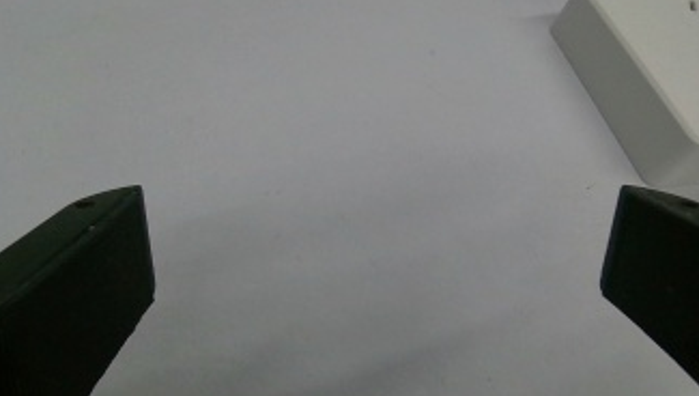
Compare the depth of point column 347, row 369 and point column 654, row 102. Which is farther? point column 654, row 102
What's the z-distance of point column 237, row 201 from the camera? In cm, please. 14.5
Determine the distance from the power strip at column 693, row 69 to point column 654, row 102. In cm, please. 2.2
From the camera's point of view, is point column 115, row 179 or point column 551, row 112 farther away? point column 551, row 112
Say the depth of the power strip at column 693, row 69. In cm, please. 16.5
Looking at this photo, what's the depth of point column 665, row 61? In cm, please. 16.6
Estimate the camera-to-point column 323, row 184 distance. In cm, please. 15.1
